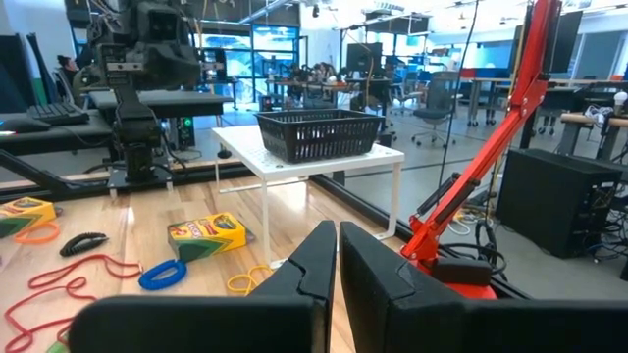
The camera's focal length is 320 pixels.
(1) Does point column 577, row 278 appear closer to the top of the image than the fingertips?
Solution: no
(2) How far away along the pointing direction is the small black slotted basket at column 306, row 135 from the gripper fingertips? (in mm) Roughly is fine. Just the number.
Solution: 281
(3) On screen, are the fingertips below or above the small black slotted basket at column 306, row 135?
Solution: below
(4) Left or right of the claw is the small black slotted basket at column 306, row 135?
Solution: left
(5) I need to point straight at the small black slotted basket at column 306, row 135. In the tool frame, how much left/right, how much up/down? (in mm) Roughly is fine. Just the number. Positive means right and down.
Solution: [-18, 29]
